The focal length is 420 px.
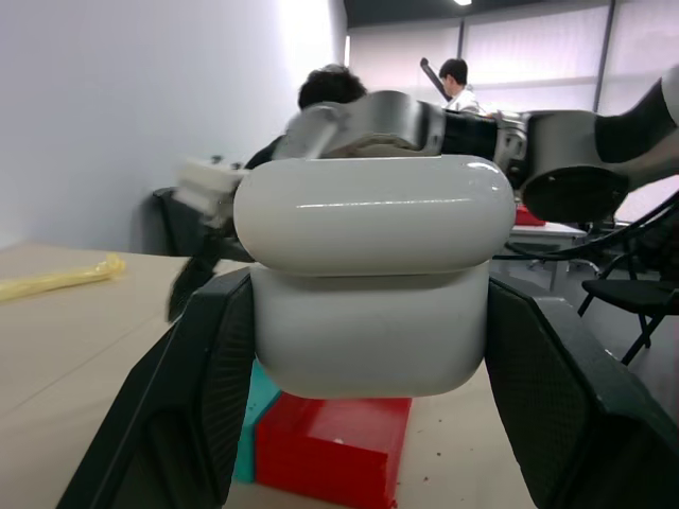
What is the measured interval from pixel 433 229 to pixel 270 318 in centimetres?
3.8

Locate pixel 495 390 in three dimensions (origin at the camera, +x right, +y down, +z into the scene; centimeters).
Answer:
(3.3, 2.8, 8.7)

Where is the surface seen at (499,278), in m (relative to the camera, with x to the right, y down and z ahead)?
(0.035, 0.005, 0.091)

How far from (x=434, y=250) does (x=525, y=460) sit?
4.0 centimetres

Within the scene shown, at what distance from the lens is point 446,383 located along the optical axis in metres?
0.087

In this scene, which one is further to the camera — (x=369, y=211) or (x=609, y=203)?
(x=609, y=203)

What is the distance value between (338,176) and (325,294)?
2.4 cm

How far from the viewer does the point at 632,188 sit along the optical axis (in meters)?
0.291

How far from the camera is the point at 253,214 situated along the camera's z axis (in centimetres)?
7.9

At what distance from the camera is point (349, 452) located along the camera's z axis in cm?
22.1

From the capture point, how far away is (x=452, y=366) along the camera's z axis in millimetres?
86

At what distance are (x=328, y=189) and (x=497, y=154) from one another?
239 millimetres

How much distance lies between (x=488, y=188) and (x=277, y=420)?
0.210 meters

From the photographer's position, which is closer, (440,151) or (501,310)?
(501,310)

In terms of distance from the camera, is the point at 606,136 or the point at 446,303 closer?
the point at 446,303

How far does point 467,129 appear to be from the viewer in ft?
0.930

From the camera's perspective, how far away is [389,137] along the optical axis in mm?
260

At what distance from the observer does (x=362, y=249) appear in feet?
0.256

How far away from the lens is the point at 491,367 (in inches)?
3.52

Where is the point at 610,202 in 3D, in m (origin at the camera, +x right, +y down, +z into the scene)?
(0.193, -0.038, 0.293)

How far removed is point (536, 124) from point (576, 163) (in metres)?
0.039
